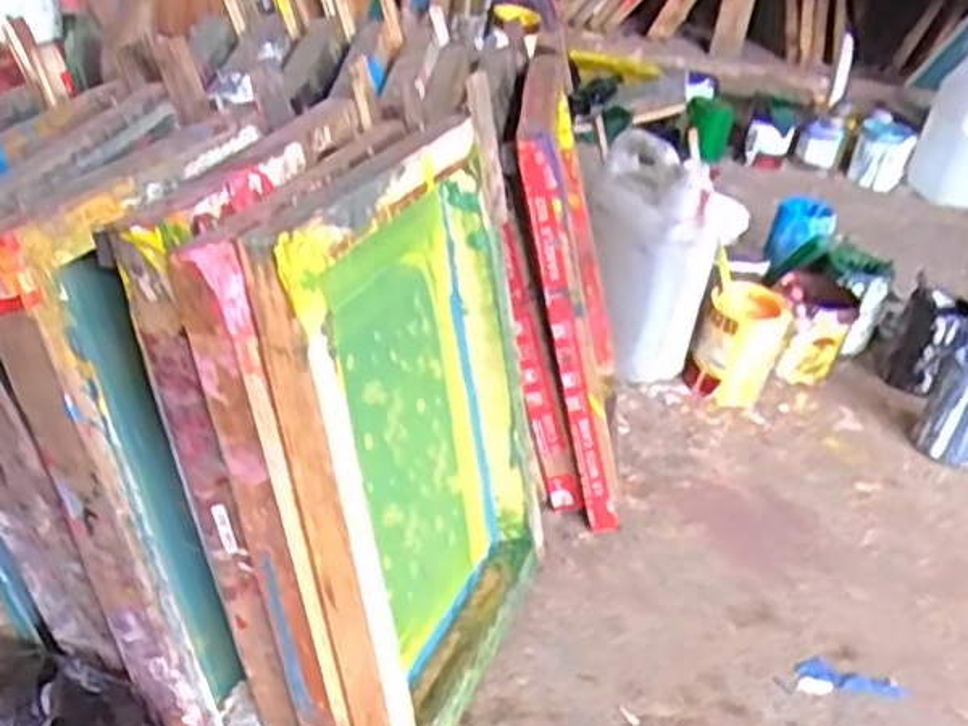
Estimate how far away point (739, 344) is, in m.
1.36
